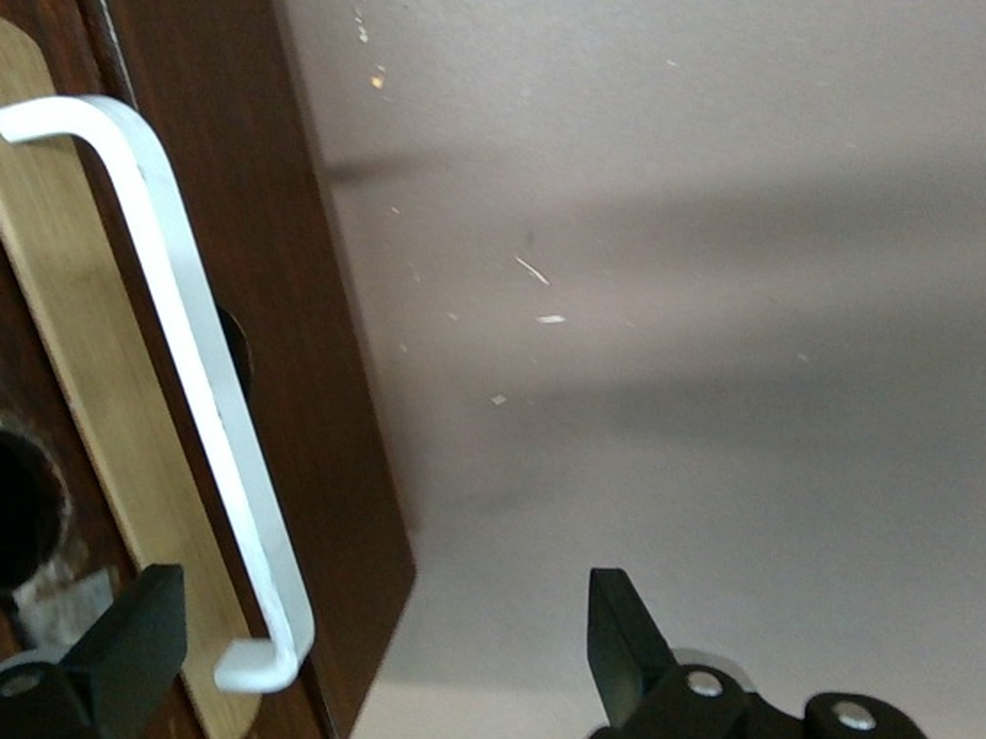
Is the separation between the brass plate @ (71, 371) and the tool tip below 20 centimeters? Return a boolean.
true
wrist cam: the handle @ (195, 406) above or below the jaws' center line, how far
Target offset 4.2 centimeters up.
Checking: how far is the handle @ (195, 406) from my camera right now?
Looks like 16.5 centimeters.
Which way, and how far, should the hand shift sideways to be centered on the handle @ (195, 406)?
4.6 centimeters left.
